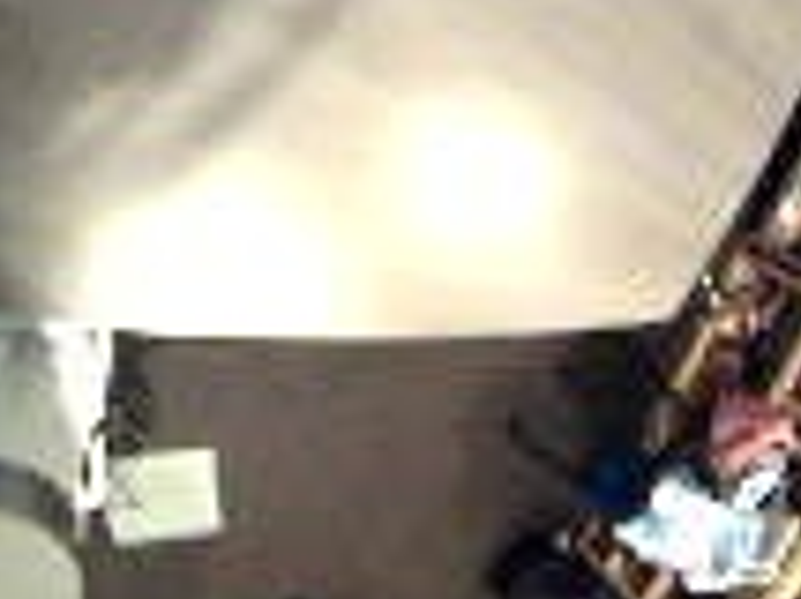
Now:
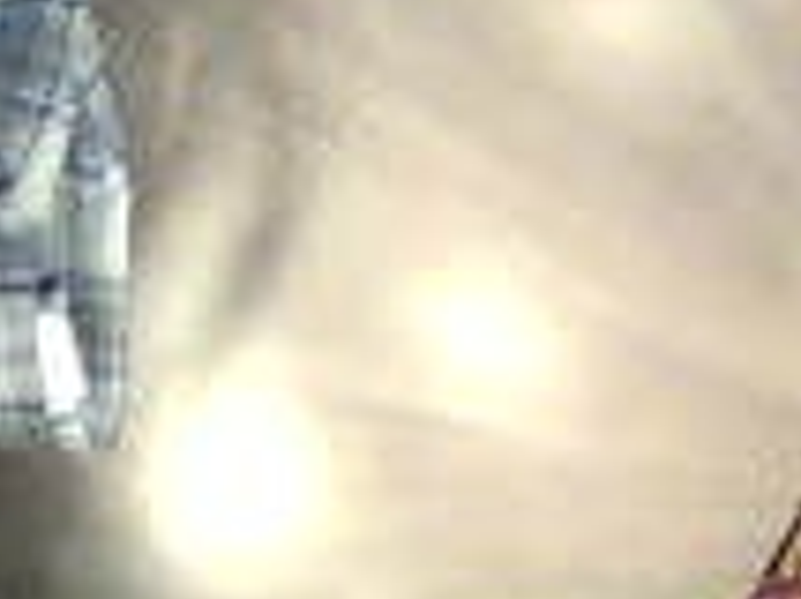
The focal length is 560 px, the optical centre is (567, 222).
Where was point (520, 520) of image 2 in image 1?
out of view
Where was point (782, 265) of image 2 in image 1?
out of view
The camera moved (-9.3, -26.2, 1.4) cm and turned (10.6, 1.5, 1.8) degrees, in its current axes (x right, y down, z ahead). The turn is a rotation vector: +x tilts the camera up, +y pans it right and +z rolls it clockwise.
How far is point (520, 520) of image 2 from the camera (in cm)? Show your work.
Same point in image 1: out of view, so can't triangulate
Estimated depth ~ 29.5 cm
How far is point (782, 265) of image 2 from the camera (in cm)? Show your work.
Same point in image 1: out of view, so can't triangulate
Estimated depth ~ 41.8 cm
